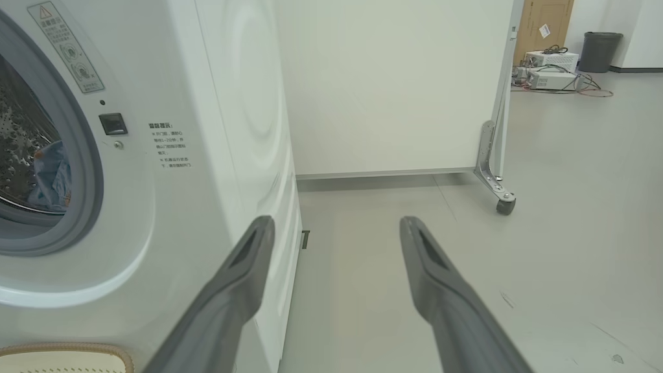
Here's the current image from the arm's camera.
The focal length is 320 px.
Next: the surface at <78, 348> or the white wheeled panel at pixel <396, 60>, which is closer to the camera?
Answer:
Depth-wise, of the surface at <78, 348> and the white wheeled panel at pixel <396, 60>, the nearer is the surface at <78, 348>.
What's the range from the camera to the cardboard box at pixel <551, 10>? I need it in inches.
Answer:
The z-distance from the camera to the cardboard box at pixel <551, 10> is 109.8 in.
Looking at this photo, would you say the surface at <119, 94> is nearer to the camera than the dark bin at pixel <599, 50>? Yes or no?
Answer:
Yes.
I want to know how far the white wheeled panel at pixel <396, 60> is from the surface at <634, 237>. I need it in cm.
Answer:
A string stretched from the white wheeled panel at pixel <396, 60> to the surface at <634, 237> would measure 81.9 cm.
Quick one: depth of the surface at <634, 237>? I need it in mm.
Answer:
The z-distance from the camera to the surface at <634, 237> is 838 mm.
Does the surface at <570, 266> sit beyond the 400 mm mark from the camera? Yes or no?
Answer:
Yes.
